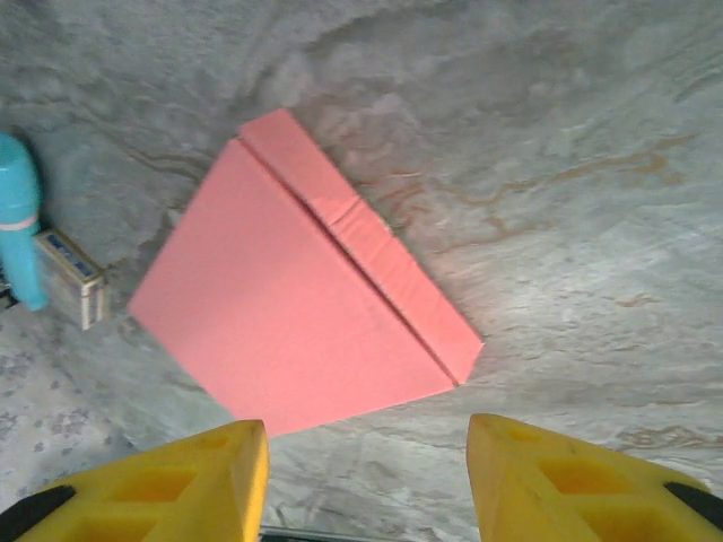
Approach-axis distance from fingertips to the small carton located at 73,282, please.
Looks like 0.25 meters.
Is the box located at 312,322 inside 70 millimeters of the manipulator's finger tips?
No.
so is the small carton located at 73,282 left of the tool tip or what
Yes.
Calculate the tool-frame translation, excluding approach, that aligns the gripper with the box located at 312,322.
Go 0.02 meters left and 0.03 meters down.
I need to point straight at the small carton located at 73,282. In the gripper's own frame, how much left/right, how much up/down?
Shift 0.24 meters left and 0.09 meters down.
